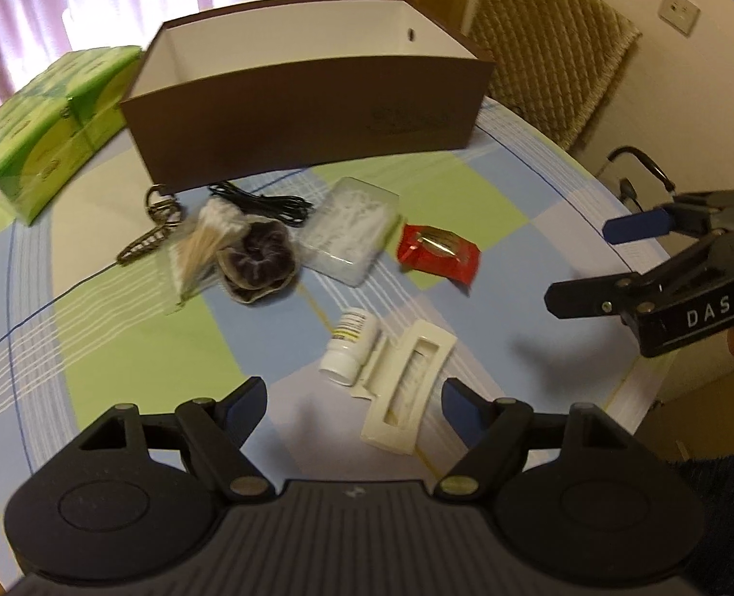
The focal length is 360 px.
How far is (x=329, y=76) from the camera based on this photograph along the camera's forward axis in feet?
0.83

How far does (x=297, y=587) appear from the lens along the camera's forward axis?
3.7cm

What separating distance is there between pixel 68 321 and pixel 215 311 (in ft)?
0.50

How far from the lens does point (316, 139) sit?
1.024 feet

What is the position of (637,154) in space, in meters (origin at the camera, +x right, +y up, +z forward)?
(0.525, 0.275, 0.505)

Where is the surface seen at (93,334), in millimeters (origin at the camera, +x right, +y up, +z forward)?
(-228, -31, 234)

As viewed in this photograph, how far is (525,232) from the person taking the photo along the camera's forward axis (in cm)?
31.6

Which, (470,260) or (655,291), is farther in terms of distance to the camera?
(470,260)

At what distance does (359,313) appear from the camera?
23.4 centimetres

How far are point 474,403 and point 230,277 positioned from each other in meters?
0.19

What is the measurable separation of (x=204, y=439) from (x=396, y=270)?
228 mm

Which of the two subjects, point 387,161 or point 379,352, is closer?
point 379,352

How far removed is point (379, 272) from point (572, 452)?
0.23m

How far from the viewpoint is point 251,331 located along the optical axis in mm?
251

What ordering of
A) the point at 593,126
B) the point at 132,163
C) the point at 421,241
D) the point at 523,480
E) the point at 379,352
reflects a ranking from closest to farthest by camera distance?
the point at 523,480, the point at 379,352, the point at 421,241, the point at 132,163, the point at 593,126

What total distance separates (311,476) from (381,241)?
0.593 feet

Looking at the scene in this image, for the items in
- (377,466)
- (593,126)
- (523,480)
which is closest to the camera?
(523,480)

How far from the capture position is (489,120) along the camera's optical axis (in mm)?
410

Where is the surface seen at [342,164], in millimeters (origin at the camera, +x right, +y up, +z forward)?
(-24, 134, 343)

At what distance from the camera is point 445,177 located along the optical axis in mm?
345

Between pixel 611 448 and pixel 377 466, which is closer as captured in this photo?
pixel 611 448

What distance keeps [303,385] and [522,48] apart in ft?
3.03

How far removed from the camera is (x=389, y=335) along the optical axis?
0.26 meters
